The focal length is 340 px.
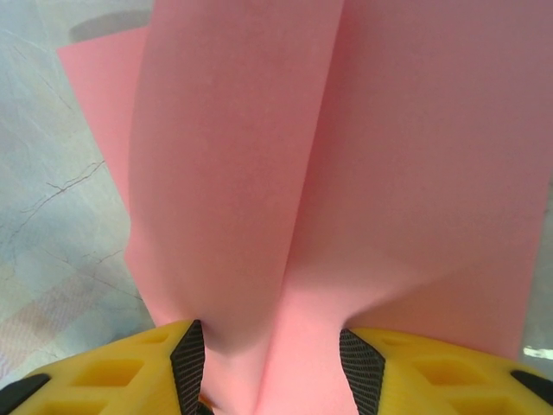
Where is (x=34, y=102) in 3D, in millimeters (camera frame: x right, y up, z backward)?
(-70, 31, -99)

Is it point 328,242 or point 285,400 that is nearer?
point 328,242

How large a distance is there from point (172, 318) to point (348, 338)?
0.060 meters

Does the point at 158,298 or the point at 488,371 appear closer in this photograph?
the point at 488,371

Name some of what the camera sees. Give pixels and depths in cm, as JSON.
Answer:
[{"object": "paper", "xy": [346, 130], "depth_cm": 6.2}]

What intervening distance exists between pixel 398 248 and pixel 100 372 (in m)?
0.066

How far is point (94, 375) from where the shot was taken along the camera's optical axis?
67mm

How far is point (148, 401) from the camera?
2.24 inches

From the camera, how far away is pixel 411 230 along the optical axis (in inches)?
2.59

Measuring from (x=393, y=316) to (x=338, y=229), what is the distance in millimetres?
25

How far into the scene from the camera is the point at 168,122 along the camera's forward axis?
0.076 m

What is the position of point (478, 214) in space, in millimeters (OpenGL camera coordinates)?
(37, -1, -60)

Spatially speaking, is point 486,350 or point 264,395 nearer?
point 486,350

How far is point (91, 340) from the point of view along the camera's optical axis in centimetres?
17.1

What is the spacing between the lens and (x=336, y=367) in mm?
93

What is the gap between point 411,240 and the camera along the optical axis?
0.219 ft

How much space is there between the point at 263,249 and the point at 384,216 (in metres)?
0.030

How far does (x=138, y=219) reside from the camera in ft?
0.326
